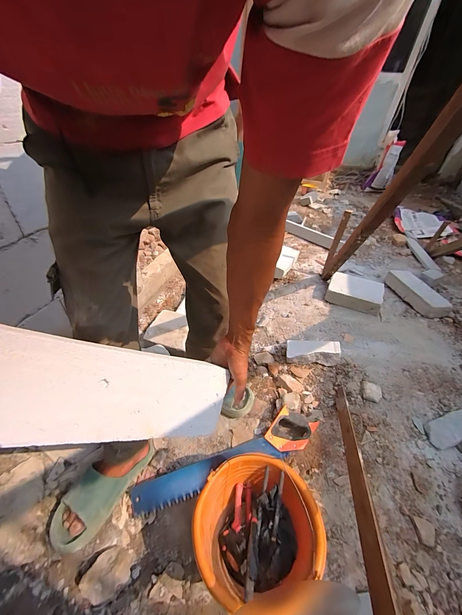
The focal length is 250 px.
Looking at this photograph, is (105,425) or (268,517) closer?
(105,425)

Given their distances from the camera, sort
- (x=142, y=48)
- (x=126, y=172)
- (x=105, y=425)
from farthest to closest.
(x=126, y=172) > (x=105, y=425) > (x=142, y=48)

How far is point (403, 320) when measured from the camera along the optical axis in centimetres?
116.2

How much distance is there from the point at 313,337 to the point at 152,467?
0.76 meters

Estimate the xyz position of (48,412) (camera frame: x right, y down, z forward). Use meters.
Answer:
(-0.235, 0.135, 0.318)

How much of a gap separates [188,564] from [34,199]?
959mm

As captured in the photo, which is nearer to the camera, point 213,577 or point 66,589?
point 213,577

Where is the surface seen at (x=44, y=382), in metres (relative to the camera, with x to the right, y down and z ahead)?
(-0.238, 0.096, 0.315)

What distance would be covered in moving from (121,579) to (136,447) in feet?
0.81

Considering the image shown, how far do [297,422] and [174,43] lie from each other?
822 mm

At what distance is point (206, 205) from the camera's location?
1.597 feet

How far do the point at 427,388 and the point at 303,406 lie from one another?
459 millimetres

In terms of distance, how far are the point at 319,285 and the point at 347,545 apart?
1066 mm

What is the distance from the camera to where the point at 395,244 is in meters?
1.75

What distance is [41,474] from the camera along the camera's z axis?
68.2 cm

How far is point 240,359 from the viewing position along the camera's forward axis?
501mm

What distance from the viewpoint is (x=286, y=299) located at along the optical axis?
1.30 metres

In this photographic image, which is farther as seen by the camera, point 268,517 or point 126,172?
point 268,517

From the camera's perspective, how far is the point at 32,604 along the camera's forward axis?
51.1cm

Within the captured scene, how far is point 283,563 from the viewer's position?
529 mm

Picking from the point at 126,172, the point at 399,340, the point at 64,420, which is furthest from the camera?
the point at 399,340

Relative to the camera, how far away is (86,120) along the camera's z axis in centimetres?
37.2

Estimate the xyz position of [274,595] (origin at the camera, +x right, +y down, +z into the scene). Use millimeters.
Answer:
(87, 580, 497)
